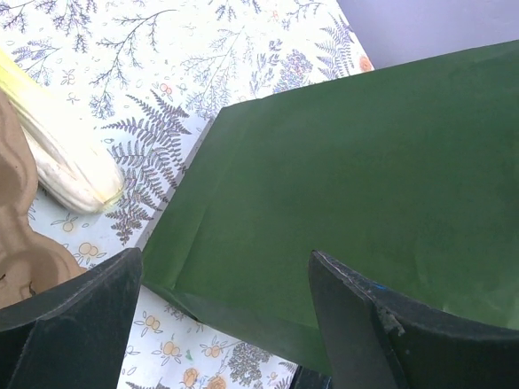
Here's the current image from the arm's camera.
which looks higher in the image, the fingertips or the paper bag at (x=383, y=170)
the paper bag at (x=383, y=170)
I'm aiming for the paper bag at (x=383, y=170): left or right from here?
right
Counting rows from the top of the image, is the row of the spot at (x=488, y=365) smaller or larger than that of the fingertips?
larger
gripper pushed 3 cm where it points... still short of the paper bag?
yes
